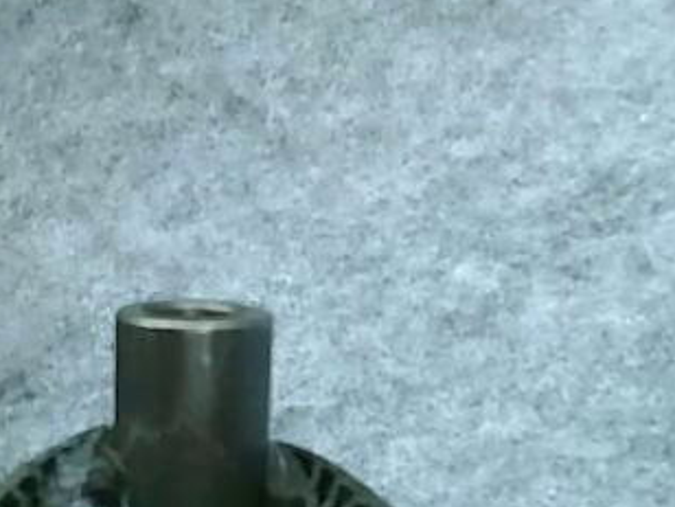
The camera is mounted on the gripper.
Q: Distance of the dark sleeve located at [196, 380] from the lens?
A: ~0.104 m.
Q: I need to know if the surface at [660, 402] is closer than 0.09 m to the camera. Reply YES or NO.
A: NO.
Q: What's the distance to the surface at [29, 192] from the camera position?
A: ~0.222 m.
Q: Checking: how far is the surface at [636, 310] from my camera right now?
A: ~0.181 m.
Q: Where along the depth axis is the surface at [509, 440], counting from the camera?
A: ~0.176 m.
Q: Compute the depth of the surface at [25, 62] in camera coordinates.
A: ~0.239 m.
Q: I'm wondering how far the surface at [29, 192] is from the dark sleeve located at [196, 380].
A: ~0.133 m.
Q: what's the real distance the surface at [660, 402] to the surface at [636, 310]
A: ~0.017 m.
